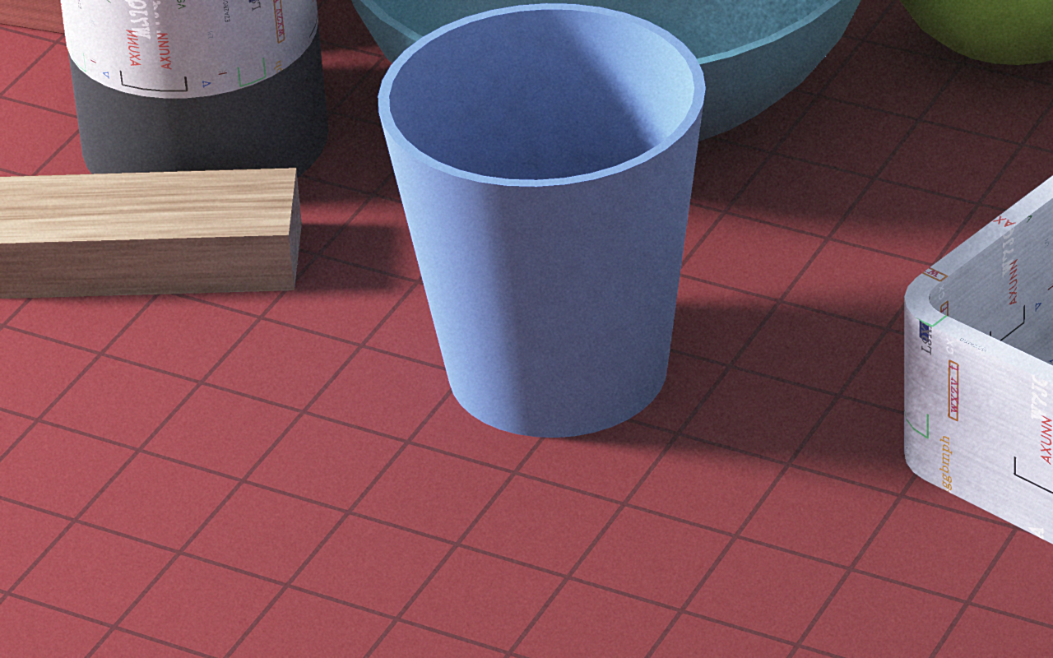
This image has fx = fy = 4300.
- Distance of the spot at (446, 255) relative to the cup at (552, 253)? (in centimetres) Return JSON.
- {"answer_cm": 3.2}
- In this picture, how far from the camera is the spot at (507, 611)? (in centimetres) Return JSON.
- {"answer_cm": 113.7}
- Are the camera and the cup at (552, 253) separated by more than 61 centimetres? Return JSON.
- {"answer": true}
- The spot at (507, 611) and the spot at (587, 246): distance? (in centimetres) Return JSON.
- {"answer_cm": 9.9}
